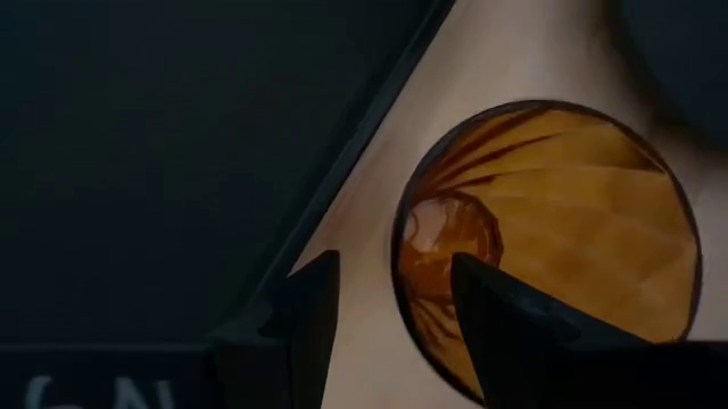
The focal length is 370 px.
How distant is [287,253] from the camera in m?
0.196

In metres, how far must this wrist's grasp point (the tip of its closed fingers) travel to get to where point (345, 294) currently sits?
0.098

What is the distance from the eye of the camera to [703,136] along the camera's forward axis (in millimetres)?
224

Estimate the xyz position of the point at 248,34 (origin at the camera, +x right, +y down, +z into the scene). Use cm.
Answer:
(-6.6, -9.8, 20.6)

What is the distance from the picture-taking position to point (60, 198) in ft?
0.630

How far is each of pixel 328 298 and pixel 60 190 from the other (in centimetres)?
18.8

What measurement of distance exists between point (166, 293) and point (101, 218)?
0.053 meters

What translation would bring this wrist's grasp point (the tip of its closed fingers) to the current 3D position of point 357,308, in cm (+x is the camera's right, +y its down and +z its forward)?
(-1.5, 3.5, 9.1)

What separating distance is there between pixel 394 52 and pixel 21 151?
0.207 m

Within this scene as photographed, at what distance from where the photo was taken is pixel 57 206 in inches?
7.55

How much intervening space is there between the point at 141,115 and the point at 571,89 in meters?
0.247

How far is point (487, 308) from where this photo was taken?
81 millimetres

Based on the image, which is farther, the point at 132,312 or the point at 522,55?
the point at 522,55

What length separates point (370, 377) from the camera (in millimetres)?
199

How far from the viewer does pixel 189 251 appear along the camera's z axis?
19.6cm

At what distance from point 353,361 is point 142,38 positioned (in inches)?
8.35

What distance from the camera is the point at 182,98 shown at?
0.201 meters

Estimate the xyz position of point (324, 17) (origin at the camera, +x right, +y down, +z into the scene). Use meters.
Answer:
(-0.024, -0.110, 0.210)

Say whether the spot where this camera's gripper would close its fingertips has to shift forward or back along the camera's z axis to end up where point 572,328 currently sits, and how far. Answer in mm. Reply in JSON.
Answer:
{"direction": "back", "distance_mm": 47}

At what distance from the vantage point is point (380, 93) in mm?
201

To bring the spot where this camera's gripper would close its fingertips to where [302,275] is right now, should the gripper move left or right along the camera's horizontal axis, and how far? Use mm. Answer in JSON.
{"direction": "left", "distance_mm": 25}

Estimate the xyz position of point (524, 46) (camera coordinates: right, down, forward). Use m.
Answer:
(0.095, -0.097, 0.219)

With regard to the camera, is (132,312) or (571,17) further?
(571,17)
